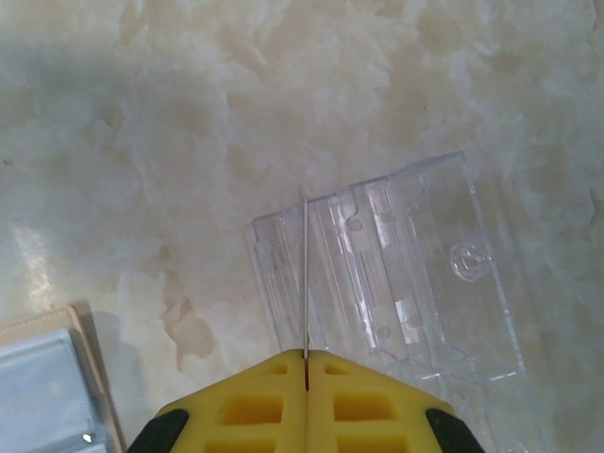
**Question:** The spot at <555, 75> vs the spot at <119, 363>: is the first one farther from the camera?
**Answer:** Yes

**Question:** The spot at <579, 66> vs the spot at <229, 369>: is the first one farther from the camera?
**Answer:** Yes

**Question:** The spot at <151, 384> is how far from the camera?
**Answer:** ~232 mm

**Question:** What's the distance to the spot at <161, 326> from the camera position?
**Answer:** ~235 mm

